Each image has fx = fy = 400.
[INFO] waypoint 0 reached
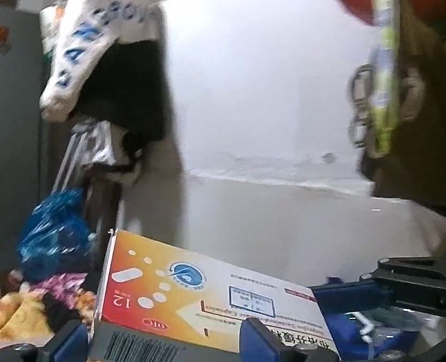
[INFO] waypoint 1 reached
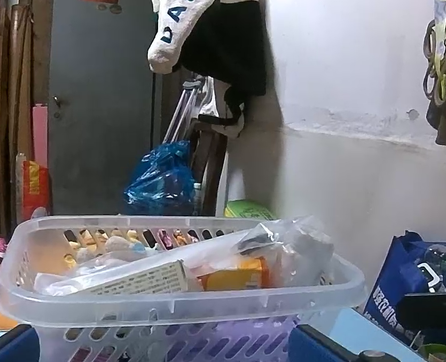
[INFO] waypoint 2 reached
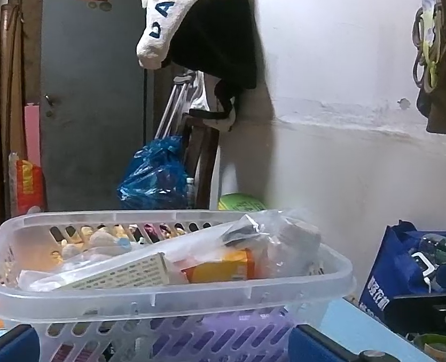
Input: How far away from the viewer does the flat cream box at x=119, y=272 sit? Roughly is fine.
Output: 25 centimetres
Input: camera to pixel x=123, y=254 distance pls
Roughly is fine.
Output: 30 centimetres
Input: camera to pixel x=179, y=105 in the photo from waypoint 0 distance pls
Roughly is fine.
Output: 143 centimetres
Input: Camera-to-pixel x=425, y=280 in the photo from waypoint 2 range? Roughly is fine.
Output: 73 centimetres
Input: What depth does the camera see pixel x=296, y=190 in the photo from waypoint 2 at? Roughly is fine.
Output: 136 centimetres
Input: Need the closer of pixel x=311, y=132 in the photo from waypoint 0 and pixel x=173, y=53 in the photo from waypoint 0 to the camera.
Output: Pixel x=311, y=132 in the photo from waypoint 0
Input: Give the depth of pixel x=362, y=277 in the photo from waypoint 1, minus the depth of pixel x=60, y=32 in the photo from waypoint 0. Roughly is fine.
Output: -88 centimetres
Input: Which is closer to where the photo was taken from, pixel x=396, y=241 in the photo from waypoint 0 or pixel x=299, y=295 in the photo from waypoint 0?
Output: Pixel x=299, y=295 in the photo from waypoint 0
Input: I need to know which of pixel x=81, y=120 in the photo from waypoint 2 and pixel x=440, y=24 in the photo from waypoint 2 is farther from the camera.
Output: Pixel x=81, y=120 in the photo from waypoint 2
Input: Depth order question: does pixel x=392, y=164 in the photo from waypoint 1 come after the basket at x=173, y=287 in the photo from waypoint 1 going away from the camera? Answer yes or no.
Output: Yes
